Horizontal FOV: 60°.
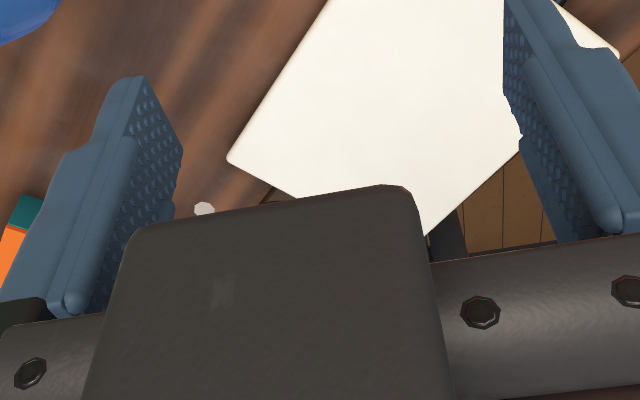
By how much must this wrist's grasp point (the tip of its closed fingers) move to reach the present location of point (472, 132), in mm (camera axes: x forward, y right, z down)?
(161, 85, -5)

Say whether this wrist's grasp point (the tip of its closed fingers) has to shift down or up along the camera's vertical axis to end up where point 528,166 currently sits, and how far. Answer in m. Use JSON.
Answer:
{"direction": "down", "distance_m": 0.025}

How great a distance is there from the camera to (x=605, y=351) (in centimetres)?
6.2

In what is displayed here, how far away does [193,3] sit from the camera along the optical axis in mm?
283

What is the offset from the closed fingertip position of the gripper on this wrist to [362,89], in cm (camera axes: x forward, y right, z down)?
(14.9, 2.1, -2.7)

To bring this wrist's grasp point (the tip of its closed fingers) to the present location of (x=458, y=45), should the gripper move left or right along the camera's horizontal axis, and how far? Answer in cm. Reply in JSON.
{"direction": "right", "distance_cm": 6.9}

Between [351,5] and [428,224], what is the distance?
15.3 centimetres

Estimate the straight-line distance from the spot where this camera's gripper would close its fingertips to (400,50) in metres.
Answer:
0.145

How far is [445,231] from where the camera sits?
2.823ft

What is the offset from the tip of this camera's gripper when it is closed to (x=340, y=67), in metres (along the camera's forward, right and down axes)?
(0.142, 0.009, -0.038)

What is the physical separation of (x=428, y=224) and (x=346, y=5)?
6.06 inches

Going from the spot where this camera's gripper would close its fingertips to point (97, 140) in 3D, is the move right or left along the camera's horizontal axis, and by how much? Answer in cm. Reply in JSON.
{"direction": "left", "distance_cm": 5.5}

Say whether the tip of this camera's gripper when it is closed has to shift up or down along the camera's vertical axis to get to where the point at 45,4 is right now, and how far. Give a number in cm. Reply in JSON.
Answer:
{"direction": "up", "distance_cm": 3.7}

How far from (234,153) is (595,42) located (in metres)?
0.205

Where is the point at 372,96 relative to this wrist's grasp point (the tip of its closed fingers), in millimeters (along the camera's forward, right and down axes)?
(151, 27, -24)

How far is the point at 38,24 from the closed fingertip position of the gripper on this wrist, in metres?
0.122

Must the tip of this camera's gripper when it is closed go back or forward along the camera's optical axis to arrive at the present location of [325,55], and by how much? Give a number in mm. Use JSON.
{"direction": "forward", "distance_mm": 138}

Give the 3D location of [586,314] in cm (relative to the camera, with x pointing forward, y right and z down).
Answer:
(6.5, 3.1, 1.3)

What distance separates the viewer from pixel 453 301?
70mm

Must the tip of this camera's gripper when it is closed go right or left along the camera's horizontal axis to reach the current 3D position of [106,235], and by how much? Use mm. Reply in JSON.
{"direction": "left", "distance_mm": 45}
